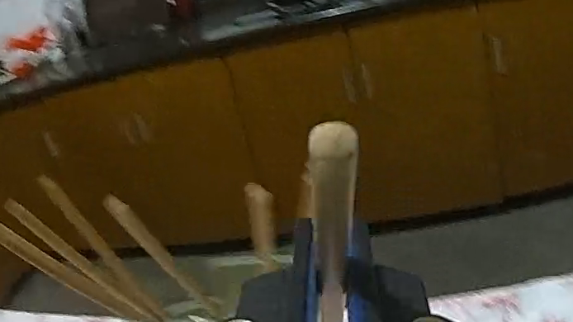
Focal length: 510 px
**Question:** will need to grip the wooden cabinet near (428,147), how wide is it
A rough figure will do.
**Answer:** 16in

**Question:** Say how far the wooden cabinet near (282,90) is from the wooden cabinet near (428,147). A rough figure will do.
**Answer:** 19in

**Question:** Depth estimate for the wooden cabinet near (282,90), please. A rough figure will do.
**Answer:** 60in

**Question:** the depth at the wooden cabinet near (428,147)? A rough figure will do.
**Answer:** 60in

